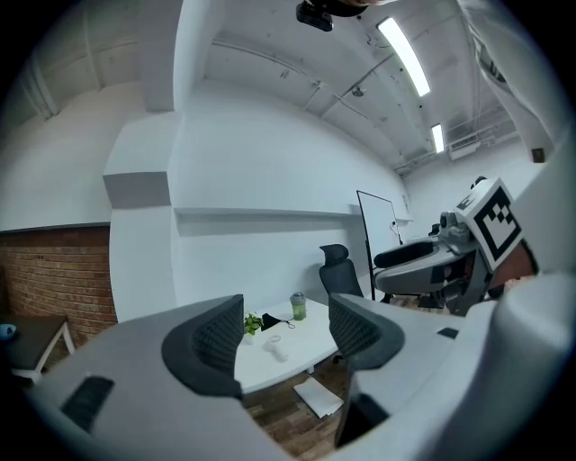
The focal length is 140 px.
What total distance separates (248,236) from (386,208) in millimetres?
1987

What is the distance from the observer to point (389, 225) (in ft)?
5.616

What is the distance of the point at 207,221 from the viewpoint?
2.946 feet

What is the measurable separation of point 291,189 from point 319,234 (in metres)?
0.554

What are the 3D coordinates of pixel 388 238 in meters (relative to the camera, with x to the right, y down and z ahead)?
(1.363, 0.121, 1.608)

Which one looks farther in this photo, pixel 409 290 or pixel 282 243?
pixel 282 243

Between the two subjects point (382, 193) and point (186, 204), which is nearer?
point (186, 204)

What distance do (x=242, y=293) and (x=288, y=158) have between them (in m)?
1.221

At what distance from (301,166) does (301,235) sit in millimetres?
687

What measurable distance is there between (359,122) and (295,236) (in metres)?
2.436

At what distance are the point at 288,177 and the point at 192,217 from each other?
32.83 inches

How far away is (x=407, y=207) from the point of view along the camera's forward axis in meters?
3.212

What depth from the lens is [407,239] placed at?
3.022m

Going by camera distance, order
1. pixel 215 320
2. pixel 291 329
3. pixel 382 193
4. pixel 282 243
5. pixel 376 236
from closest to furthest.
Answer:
pixel 215 320 → pixel 291 329 → pixel 282 243 → pixel 376 236 → pixel 382 193

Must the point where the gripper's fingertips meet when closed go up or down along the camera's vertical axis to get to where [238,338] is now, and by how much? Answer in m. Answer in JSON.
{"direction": "down", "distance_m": 0.030}

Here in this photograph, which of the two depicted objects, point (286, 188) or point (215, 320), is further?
point (286, 188)

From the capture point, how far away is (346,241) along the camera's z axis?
5.220 ft

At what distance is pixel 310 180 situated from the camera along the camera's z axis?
1284mm

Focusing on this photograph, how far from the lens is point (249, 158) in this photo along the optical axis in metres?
0.999

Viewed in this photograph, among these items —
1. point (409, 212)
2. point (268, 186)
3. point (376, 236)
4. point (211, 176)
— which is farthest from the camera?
point (409, 212)

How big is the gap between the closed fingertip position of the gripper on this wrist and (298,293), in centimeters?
69.5

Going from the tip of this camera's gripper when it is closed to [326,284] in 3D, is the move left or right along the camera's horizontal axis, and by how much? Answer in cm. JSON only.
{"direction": "right", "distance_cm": 26.5}

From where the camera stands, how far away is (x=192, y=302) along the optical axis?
73.0 cm

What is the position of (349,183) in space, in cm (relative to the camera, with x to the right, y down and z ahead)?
(81.7, -61.4, 166.9)

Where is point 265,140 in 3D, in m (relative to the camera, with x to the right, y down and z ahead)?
(-0.207, -0.834, 1.127)

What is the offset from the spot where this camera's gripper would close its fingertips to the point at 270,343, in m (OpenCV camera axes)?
(-0.080, 0.412, 0.345)

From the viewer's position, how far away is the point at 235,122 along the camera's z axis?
100.5cm
